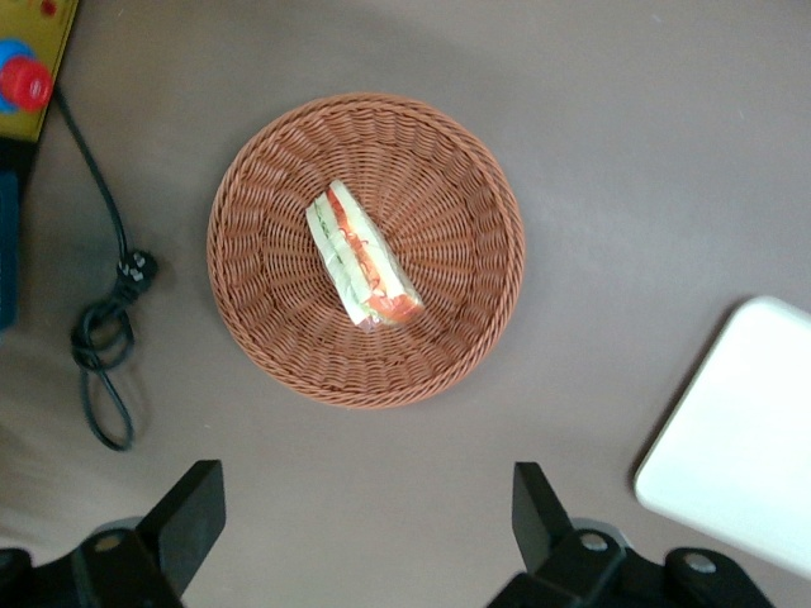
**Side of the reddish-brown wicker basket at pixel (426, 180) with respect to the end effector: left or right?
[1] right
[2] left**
1

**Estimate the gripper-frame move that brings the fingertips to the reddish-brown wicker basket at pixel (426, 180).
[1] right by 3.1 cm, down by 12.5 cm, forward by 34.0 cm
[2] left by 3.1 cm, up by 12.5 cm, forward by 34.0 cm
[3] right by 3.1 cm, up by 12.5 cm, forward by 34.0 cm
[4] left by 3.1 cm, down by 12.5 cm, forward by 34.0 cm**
3

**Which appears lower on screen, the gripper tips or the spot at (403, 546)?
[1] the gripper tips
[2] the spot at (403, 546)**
2

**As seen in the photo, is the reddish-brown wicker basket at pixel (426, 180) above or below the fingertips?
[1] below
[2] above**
2

